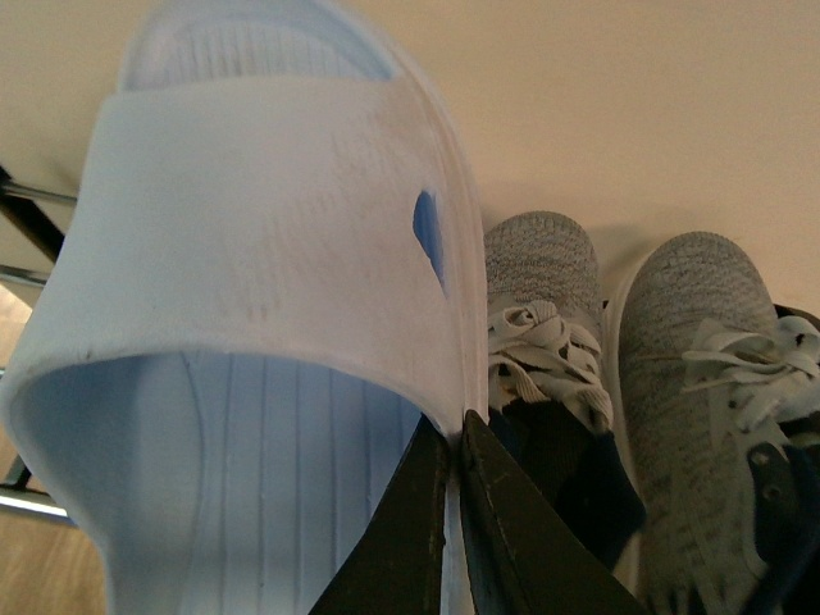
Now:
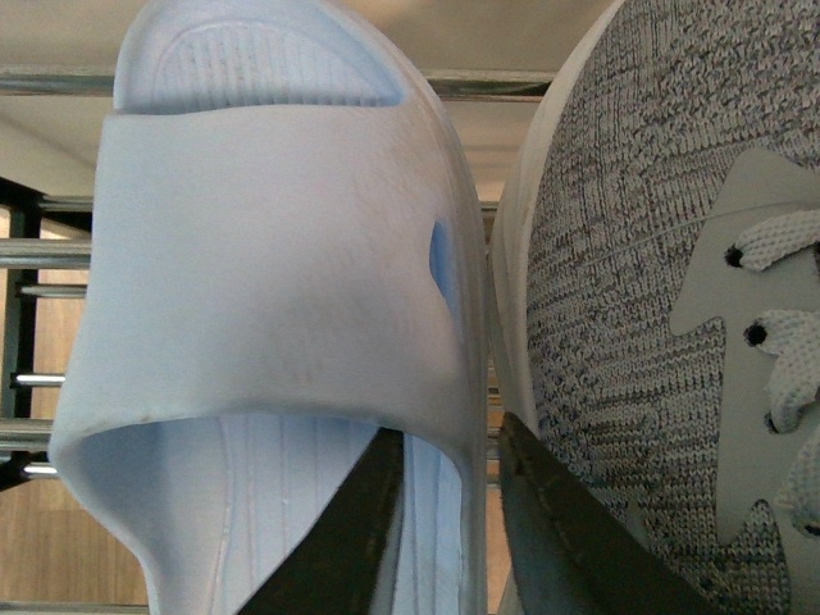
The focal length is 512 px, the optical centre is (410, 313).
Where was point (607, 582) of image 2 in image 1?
on the gripper
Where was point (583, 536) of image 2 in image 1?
on the gripper
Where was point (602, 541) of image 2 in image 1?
on the gripper
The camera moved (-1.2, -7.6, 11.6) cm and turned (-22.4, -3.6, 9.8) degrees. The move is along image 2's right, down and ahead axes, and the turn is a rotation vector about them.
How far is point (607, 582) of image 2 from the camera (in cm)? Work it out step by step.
Match in image 1: it moves with the camera, so can't triangulate
Depth ~ 6.0 cm
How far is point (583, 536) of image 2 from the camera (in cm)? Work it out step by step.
Match in image 1: it moves with the camera, so can't triangulate
Depth ~ 6.7 cm
